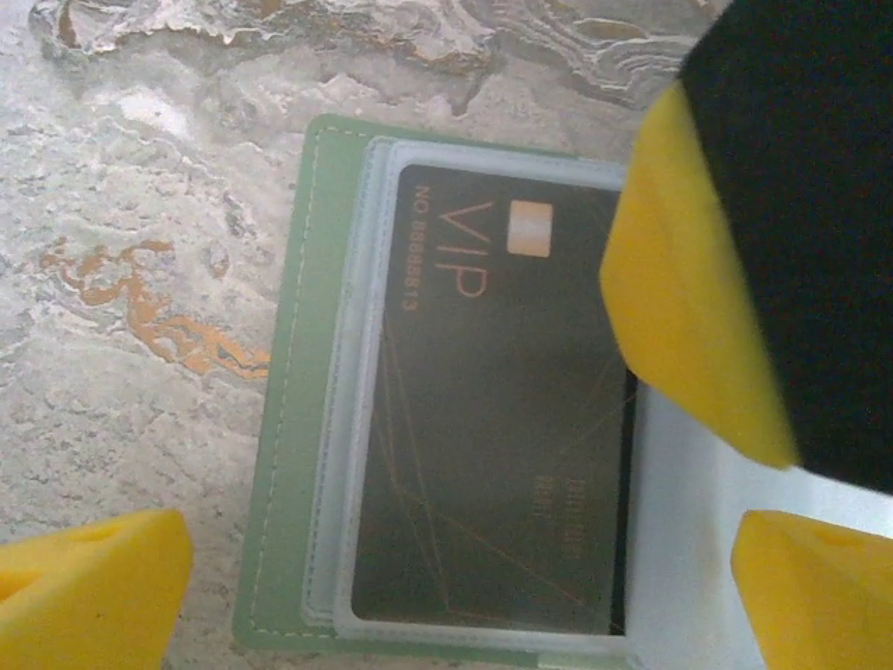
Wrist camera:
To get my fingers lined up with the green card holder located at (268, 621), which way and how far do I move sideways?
left: 1.5 inches
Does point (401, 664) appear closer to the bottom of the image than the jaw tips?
yes
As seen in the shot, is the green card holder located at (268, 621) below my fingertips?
yes
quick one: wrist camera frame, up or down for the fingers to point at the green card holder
down
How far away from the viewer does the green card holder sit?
4.2 inches
